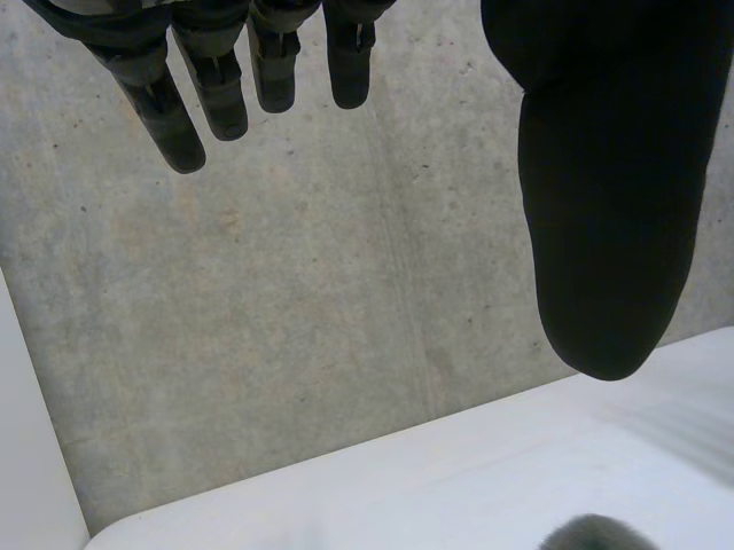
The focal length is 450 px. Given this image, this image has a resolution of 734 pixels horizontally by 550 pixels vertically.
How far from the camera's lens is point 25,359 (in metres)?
0.628

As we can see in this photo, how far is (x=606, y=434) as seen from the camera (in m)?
0.641

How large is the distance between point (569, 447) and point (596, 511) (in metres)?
0.125

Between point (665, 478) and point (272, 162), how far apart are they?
0.677 meters

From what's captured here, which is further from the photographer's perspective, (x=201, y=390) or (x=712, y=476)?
(x=201, y=390)

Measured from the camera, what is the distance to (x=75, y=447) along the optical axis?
2.182 feet

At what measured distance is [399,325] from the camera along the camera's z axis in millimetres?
755

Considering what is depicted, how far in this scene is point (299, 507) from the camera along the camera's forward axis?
2.026 feet

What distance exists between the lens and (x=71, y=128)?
63.2cm

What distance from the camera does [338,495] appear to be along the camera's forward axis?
626 mm

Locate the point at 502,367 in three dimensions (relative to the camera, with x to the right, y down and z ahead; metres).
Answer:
(0.239, 0.158, 0.799)

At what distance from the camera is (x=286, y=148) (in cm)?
69.4

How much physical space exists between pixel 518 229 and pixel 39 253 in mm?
748

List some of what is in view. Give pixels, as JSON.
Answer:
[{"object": "towel", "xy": [596, 534]}]

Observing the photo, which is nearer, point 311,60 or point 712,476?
point 712,476

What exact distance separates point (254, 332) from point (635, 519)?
550 mm

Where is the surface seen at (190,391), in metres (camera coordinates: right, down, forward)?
(-0.274, 0.175, 0.695)
